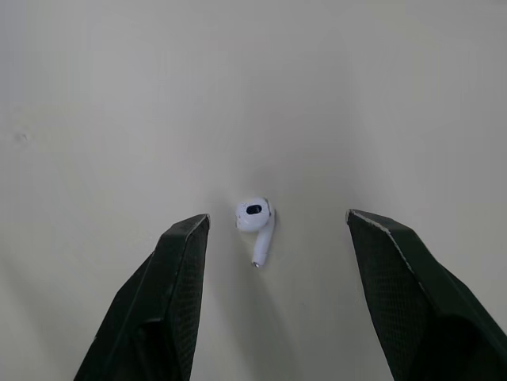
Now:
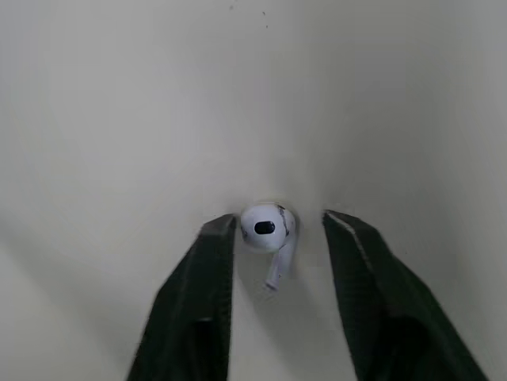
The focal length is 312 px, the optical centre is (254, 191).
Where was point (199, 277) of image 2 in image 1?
on the gripper
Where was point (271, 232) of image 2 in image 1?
moved
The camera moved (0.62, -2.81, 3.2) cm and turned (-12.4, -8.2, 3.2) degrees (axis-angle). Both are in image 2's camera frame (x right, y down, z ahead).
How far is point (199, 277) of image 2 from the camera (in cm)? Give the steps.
Match in image 1: it moves with the camera, so can't triangulate
Estimated depth ≈ 6.9 cm
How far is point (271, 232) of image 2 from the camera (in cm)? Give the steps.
Match in image 1: it moved, so can't triangulate
Estimated depth ≈ 10.0 cm
